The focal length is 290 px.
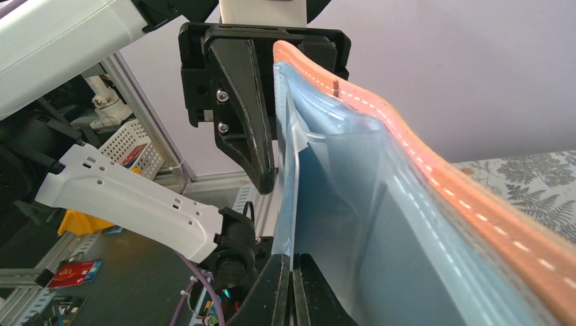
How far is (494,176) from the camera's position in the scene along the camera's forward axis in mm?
531

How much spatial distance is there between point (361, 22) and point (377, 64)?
8.0 cm

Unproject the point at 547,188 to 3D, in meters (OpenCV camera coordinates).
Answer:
(0.432, 0.038, 0.483)

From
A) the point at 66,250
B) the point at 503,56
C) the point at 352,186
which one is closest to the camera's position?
the point at 352,186

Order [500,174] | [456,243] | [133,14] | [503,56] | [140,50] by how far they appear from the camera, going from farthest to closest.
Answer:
[140,50] → [500,174] → [503,56] → [133,14] → [456,243]

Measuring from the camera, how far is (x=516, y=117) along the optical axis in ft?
1.791

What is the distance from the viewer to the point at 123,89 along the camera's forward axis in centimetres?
60.9

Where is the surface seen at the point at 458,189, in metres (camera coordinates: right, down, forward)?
(0.036, 0.005, 0.061)

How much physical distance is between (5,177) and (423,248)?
0.361 m

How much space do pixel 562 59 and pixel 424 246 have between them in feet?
2.023

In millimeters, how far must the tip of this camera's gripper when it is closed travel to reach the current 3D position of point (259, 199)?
558

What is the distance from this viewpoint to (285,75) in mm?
92

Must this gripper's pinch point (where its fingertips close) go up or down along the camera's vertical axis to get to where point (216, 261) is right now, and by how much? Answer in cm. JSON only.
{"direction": "down", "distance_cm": 9.0}

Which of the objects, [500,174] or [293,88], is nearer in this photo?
[293,88]

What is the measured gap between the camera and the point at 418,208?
67mm

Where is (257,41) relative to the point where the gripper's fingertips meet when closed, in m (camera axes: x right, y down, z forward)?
(-0.018, -0.099, 0.057)

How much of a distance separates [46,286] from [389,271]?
0.782 metres

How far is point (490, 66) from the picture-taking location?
19.60 inches

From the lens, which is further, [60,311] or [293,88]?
[60,311]

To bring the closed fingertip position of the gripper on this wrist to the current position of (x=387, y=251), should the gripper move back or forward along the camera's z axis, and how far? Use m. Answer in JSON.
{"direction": "back", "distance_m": 0.017}

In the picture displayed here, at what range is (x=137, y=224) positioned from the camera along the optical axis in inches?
13.60

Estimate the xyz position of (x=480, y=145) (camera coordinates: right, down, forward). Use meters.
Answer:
(0.391, -0.041, 0.591)

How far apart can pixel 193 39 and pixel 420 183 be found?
0.489 feet

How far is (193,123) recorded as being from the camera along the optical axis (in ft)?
0.628

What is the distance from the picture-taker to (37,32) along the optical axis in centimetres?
21.9

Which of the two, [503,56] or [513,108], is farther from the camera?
[513,108]

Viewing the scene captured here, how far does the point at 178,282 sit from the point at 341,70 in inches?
19.39
